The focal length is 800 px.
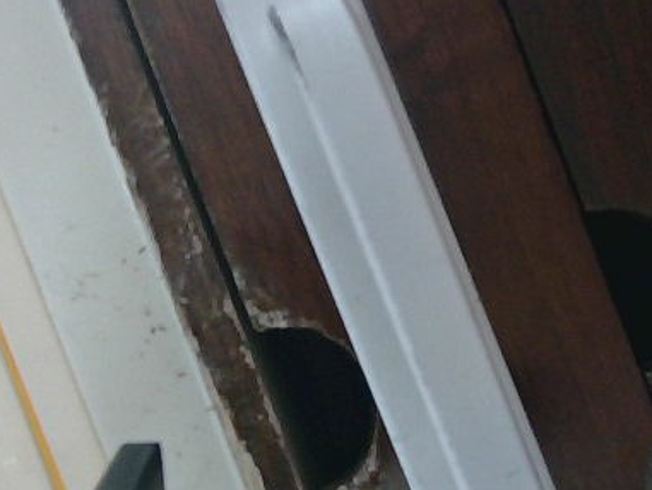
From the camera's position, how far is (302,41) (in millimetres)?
146

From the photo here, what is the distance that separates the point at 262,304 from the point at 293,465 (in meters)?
0.04

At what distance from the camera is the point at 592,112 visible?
182 mm

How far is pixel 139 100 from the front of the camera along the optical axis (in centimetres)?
18.0

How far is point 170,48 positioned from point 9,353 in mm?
79

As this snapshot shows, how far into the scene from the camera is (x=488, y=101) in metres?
0.18

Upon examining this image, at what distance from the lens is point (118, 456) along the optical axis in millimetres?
129

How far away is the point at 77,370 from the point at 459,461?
0.300 feet

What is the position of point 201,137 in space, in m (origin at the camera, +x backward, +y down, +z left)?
(-0.180, -0.024, 0.028)

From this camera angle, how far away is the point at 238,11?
174 mm

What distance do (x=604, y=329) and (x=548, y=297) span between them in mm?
15

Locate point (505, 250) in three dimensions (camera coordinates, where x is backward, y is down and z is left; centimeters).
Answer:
(-18.2, 0.1, -4.1)

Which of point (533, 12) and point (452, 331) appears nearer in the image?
point (452, 331)

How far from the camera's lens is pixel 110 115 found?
18.1cm

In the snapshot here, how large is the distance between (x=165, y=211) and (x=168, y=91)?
0.03 metres

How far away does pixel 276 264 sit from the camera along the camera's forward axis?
181 mm

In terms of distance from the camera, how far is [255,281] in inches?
7.11

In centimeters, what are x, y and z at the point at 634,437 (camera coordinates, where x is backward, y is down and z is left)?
(-18.2, 4.4, -7.1)

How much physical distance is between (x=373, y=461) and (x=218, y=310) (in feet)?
0.16

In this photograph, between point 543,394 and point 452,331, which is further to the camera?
point 543,394

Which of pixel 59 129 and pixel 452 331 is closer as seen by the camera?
pixel 452 331
